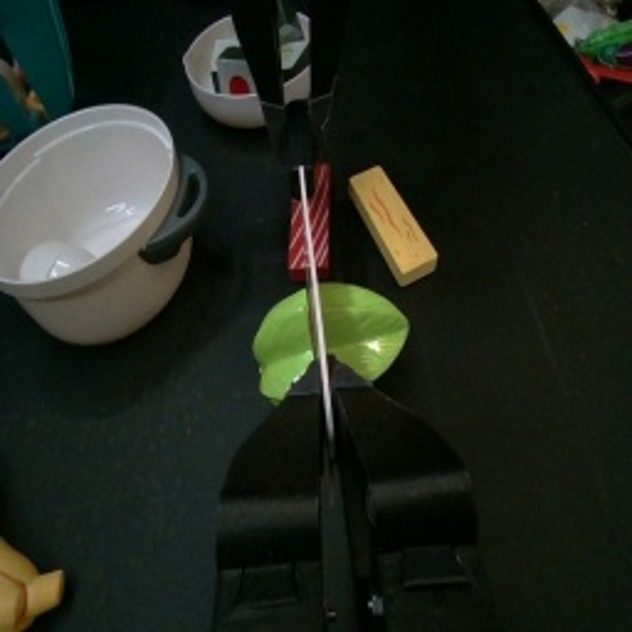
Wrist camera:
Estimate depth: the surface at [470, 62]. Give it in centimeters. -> about 33.1 centimeters
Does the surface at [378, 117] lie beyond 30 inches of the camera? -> nope
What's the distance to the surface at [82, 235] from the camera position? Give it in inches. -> about 10.4 inches
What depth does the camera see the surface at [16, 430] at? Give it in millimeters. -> about 207 millimeters
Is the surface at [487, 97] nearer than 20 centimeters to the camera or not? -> nope
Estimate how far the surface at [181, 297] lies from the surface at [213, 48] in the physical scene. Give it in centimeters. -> about 20.3 centimeters
